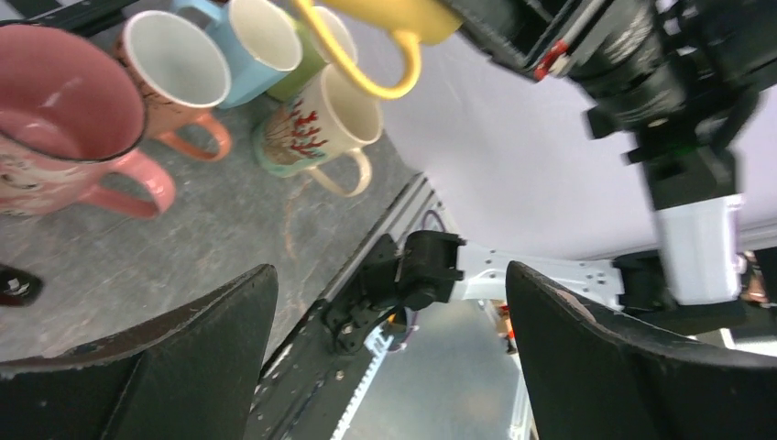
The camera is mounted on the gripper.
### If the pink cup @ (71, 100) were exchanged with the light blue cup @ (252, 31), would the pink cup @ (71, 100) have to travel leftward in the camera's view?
No.

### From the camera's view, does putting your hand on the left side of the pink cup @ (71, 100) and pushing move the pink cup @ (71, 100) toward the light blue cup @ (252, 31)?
Yes.

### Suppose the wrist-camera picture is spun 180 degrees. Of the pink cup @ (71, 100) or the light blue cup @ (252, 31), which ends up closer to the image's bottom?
The light blue cup.

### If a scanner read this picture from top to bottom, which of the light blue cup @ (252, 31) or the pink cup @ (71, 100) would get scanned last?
The pink cup.

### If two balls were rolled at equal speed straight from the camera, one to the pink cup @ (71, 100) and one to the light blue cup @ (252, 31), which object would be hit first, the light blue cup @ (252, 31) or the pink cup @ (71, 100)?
The pink cup.

